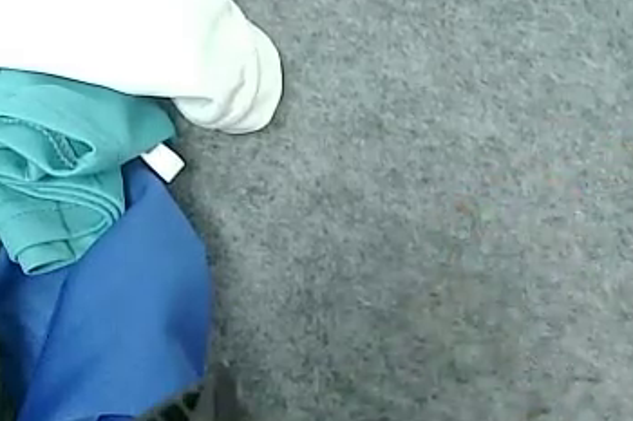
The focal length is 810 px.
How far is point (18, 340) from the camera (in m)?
0.26
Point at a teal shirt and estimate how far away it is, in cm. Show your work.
Position in the image: (17, 159)
Endpoints: (11, 257), (29, 72)
Span in the image = sqrt((29 - 11)^2 + (257 - 72)^2) = 186 px
True span: about 6.2 cm
Distance = focal length * true span / span in the image = 810 * 6.2 / 186 = 27.0 cm
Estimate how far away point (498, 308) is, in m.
0.35
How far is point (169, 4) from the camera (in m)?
0.29
